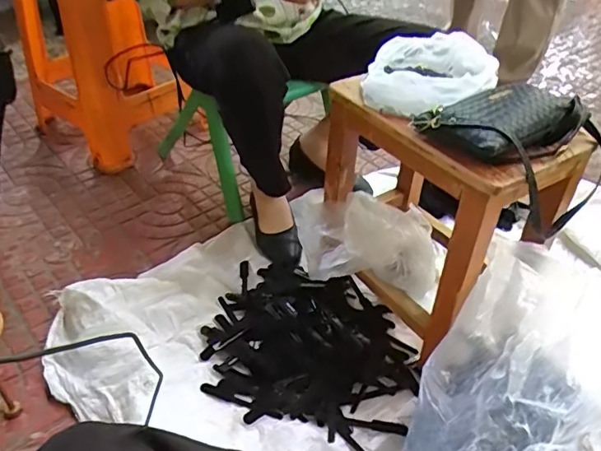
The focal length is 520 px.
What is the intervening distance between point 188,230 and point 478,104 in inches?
26.85

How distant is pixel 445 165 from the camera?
24.11 inches

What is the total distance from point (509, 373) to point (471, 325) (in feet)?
0.273

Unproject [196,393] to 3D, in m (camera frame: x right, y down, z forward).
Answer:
(-0.159, 0.257, 0.789)

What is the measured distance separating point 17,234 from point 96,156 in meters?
0.270

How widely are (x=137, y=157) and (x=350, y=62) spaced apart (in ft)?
1.986

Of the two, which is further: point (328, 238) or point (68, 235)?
point (68, 235)

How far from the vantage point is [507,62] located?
1268 millimetres

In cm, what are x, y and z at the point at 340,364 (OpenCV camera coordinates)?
(6.4, 22.3, 82.4)

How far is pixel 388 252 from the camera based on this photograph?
78.2 centimetres

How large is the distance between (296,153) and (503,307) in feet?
2.155

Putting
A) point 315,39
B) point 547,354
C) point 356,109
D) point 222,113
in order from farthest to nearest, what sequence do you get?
point 315,39 > point 222,113 > point 356,109 > point 547,354

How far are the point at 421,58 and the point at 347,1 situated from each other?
1.602m

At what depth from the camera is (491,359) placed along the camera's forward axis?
0.663 m

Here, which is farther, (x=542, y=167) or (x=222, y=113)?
(x=222, y=113)

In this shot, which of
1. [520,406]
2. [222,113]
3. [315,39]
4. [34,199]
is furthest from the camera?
[34,199]

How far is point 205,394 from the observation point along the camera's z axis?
788 mm

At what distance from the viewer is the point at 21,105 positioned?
1440 mm

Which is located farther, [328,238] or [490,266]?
[328,238]

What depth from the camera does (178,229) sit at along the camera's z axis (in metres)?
1.104

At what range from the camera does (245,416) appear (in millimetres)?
751

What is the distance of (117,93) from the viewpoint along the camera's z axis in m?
1.134

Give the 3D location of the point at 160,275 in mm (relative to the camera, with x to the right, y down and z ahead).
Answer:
(-256, 92, 950)
